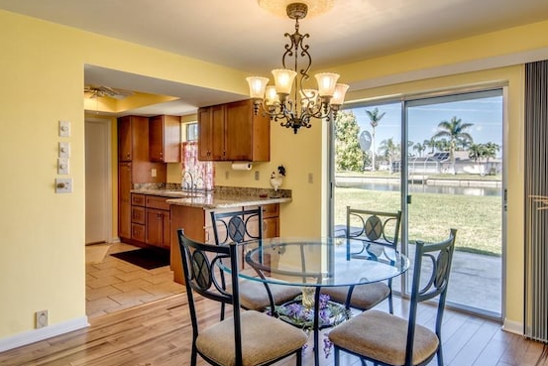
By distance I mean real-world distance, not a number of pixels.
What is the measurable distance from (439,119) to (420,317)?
1.79 meters

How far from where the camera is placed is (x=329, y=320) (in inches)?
103

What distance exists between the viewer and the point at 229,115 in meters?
4.61

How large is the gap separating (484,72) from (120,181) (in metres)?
5.58

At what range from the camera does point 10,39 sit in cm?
259

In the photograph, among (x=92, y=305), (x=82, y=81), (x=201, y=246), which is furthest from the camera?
(x=92, y=305)

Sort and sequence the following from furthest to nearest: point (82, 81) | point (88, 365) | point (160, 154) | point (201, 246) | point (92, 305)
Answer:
point (160, 154), point (92, 305), point (82, 81), point (88, 365), point (201, 246)

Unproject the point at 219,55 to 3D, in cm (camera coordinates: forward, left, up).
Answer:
(353, 53, 126)

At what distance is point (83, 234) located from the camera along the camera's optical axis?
300 centimetres

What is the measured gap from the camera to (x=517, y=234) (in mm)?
2862

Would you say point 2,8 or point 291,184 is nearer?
point 2,8

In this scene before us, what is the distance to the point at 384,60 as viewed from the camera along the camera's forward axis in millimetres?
3543

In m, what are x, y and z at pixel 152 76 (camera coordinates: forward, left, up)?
(3.36, 1.13, 0.99)

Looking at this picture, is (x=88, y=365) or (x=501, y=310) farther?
(x=501, y=310)

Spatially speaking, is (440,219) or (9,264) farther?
(440,219)

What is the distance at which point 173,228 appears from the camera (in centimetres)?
422

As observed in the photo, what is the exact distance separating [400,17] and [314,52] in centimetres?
99

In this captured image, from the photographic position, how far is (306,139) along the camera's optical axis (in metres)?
4.21

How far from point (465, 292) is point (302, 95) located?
7.85 feet

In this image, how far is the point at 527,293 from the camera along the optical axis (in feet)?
9.13

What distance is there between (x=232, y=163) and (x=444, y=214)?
112 inches

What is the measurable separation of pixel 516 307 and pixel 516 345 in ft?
1.10

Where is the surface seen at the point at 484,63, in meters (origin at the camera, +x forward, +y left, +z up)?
(2.91, -1.73, 0.98)
